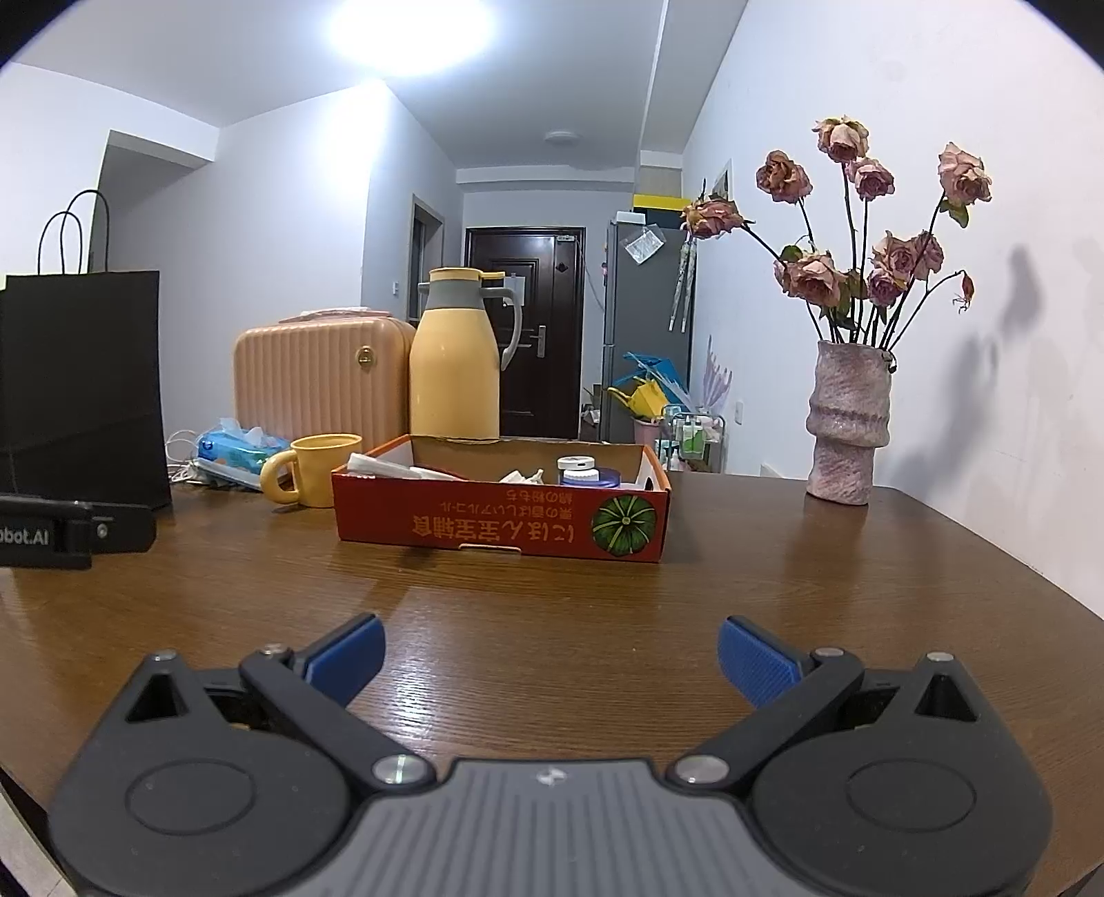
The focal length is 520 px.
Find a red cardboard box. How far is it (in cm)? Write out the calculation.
Pixel: (561, 521)
Endpoints: (333, 485), (669, 505)
Apparent size = √((669 − 333)² + (505 − 485)²) = 337 px
Actual size ≈ 32.4 cm
Depth = focal length × actual size ÷ apparent size = 520 × 32.4 ÷ 337 = 50.0 cm
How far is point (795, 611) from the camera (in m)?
0.387
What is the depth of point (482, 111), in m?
2.973
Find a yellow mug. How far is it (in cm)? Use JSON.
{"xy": [312, 459], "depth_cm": 57.7}
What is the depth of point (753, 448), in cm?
181.9
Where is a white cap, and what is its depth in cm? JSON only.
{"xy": [577, 462], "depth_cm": 55.9}
